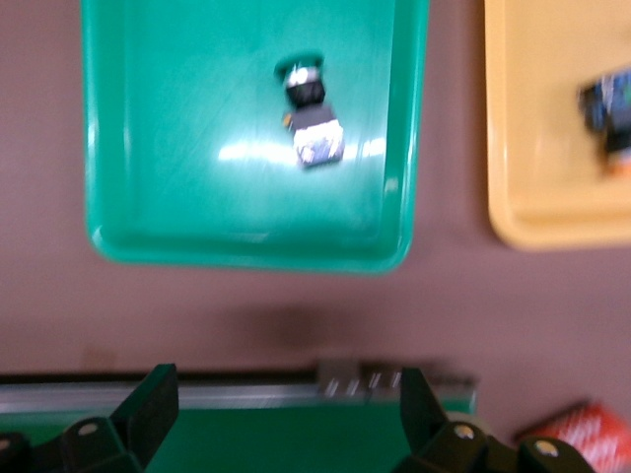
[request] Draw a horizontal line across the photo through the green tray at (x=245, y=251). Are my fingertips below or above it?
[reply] Below.
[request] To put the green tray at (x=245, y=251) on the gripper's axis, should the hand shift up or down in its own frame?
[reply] Up.
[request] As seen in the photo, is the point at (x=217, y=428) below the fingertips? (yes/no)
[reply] Yes.
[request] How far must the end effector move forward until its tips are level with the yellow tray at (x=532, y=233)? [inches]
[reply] Approximately 5.4 inches.
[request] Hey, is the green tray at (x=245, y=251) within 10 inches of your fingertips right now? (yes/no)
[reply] yes
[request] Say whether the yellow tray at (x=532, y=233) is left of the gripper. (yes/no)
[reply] no
